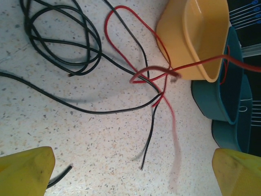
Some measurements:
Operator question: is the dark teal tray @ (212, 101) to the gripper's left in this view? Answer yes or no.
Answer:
No.
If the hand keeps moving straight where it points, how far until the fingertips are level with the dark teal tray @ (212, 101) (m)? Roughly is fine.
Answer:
Estimated 0.24 meters.
